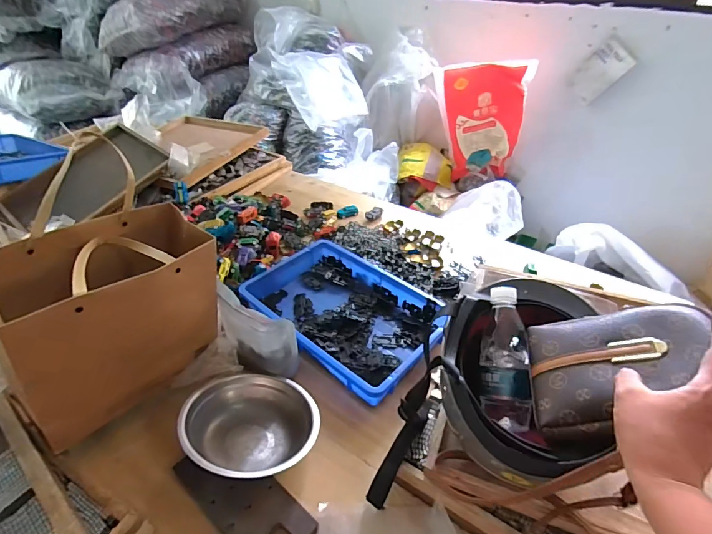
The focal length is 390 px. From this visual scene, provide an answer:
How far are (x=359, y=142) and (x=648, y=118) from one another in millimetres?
1397

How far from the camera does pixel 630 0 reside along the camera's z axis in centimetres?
167.0

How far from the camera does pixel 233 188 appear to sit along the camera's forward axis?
3.873ft

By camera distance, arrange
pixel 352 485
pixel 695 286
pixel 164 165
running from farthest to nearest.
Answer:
1. pixel 695 286
2. pixel 164 165
3. pixel 352 485

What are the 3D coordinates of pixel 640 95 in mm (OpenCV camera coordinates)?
(1323, -796, 1806)

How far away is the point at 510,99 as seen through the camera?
188.4cm

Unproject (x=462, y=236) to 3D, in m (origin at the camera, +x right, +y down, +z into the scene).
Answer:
(0.287, -0.082, 1.050)

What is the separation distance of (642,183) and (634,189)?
4.2 centimetres

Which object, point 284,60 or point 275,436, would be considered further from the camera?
point 284,60

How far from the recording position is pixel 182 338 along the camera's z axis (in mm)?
588

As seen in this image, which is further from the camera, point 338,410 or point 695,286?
point 695,286

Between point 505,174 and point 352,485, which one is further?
point 505,174

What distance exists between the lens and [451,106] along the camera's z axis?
1.917 metres

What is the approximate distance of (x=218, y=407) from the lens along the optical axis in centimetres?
59.0

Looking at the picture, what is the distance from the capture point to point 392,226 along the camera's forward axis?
105.9 cm

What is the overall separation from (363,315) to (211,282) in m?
0.308

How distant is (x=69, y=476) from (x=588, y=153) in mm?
2351

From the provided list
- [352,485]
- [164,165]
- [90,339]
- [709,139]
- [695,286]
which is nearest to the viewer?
[90,339]

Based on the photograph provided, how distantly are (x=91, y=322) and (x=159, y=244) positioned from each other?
222mm

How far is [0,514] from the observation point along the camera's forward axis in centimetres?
44.1

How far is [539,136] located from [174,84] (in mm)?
2098

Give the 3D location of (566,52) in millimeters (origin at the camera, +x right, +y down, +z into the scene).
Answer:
(1000, -1021, 1847)

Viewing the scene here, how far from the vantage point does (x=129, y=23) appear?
86.66 inches
